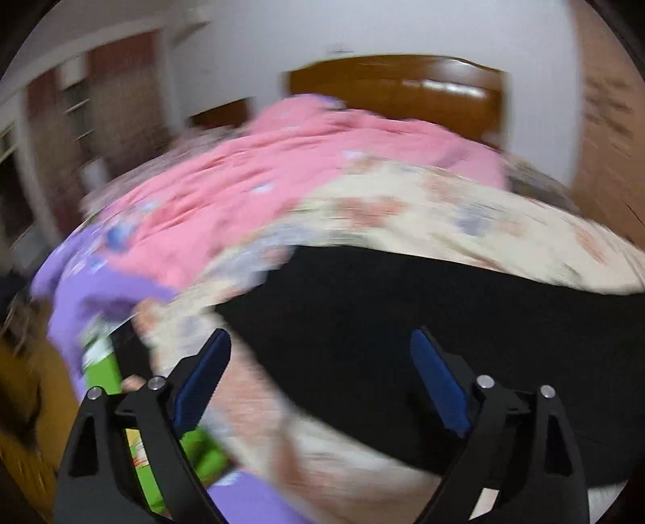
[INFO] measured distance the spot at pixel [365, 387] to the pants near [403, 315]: 7.5 centimetres
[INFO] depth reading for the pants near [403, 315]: 21.2 centimetres
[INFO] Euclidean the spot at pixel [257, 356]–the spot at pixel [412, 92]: 177.3 centimetres
